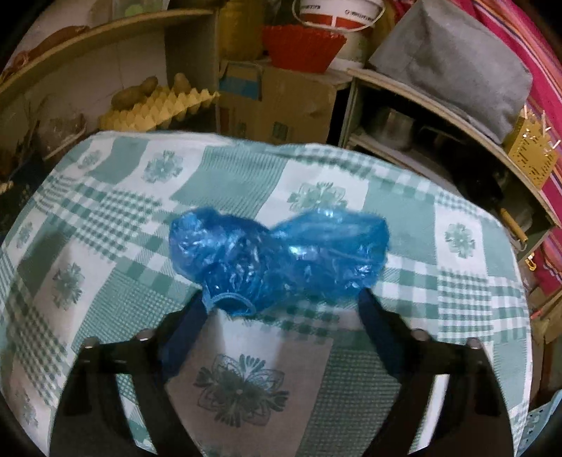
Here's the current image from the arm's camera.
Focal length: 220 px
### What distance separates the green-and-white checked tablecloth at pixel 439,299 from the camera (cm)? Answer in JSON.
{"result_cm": 13.0}

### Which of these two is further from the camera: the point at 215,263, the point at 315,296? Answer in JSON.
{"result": "point at 315,296"}

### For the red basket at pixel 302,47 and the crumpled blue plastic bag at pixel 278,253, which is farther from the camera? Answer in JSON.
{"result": "red basket"}

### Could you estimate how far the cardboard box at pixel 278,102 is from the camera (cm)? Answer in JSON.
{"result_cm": 45.4}

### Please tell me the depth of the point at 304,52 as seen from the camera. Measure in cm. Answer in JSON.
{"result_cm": 40.2}

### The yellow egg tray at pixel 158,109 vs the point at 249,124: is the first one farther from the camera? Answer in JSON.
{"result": false}

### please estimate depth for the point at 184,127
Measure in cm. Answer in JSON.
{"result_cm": 50.1}

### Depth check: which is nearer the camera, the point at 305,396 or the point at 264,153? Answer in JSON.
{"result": "point at 305,396"}

